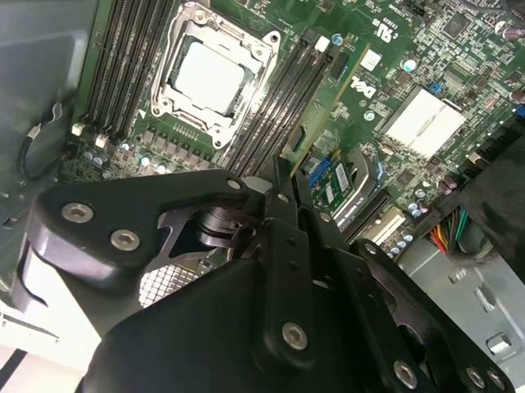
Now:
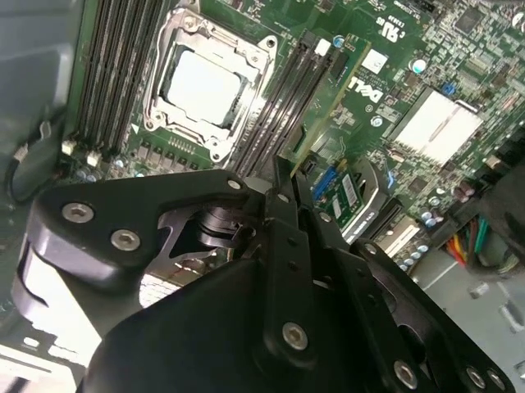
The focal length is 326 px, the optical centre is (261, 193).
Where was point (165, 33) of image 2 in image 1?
[176, 24]
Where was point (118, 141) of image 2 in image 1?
[125, 125]
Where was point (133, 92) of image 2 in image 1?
[142, 79]
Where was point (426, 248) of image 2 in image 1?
[411, 238]
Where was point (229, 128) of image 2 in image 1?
[231, 116]
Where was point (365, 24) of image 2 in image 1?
[361, 24]
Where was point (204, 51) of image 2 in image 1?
[212, 42]
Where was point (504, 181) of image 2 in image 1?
[484, 175]
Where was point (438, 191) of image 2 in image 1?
[424, 184]
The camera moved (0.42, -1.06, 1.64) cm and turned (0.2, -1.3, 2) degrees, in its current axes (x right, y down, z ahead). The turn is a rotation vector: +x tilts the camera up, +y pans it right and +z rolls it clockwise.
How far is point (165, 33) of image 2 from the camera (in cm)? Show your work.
Same point in image 1: (176, 24)
Lens distortion: small
Without the rotation = (176, 24) rotated by (-0.2, 1.3, -2) degrees = (178, 29)
Shift in x = 178 - 165 = 13 px
Pixels from centre = 178 - 261 = -83 px
Depth = (focal length * move right - pixels from centre * move ahead) / shift = (326 * 0.42 - (-83) * 1.64) / 13 = (136.92 - (-136.12)) / 13 = 273.04 / 13 = 21.0 cm
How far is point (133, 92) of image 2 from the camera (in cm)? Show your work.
Same point in image 1: (142, 79)
Lens distortion: small
Without the rotation = (142, 79) rotated by (-0.2, 1.3, -2) degrees = (147, 85)
Shift in x = 147 - 133 = 14 px
Pixels from centre = 147 - 261 = -114 px
Depth = (focal length * move right - pixels from centre * move ahead) / shift = (326 * 0.42 - (-114) * 1.64) / 14 = (136.92 - (-186.96)) / 14 = 323.88 / 14 = 23.1 cm
